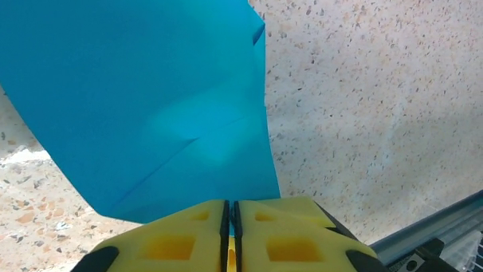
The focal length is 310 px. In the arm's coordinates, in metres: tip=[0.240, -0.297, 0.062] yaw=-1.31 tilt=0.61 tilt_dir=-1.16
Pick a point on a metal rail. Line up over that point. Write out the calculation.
Metal rail: at (443, 228)
Going straight down, the gripper lands at: (165, 143)
Error right in the image ≈ 0.372 m
Error up in the image ≈ -0.247 m
Image right, in the arm's axes = (cos(yaw), sin(yaw)) = (cos(-1.31), sin(-1.31)) = (0.258, -0.966)
Image up, in the arm's axes = (-sin(yaw), cos(yaw)) = (0.966, 0.258)
Move = error right * image right + error up * image up = 0.372 * (0.258, -0.966) + (-0.247) * (0.966, 0.258) = (-0.143, -0.423) m
New position = tip + move = (0.240, -0.297) + (-0.143, -0.423) = (0.097, -0.720) m
Distance to move = sqrt((-0.143)^2 + (-0.423)^2) = 0.447 m
Lined up before moving (within 0.02 m)? 0.447 >= 0.02, so no
